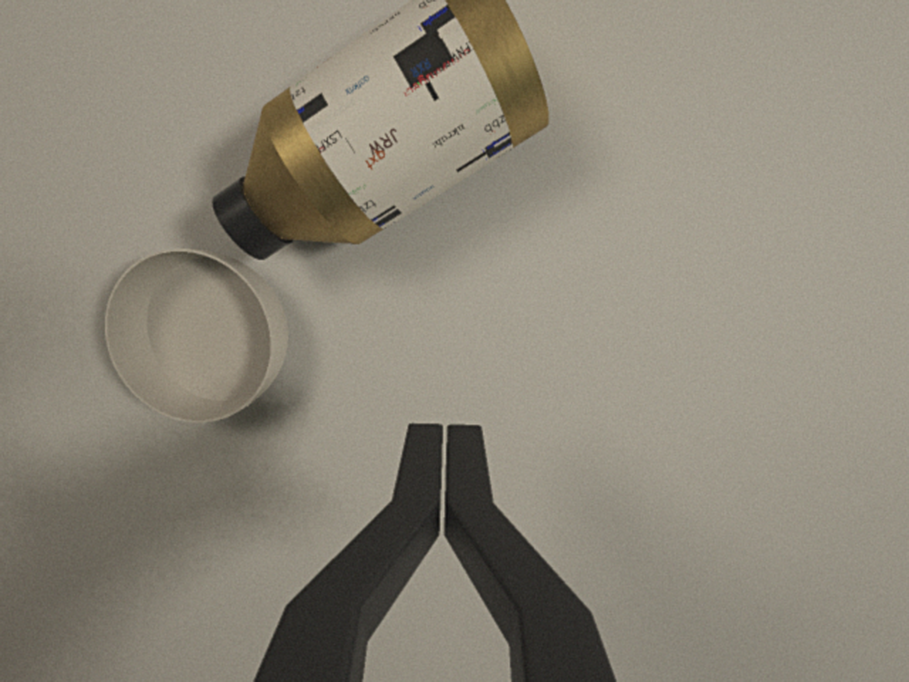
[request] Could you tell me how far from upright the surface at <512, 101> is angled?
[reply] around 45 degrees
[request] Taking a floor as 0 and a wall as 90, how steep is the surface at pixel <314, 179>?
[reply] around 18 degrees
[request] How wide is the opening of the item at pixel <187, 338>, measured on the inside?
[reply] around 3 in
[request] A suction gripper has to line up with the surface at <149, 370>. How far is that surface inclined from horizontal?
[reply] around 79 degrees
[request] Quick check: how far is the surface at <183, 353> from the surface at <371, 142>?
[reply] around 6 in
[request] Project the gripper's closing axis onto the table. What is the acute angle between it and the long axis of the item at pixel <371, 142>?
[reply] around 32 degrees
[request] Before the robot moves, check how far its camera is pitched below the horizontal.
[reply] around 79 degrees
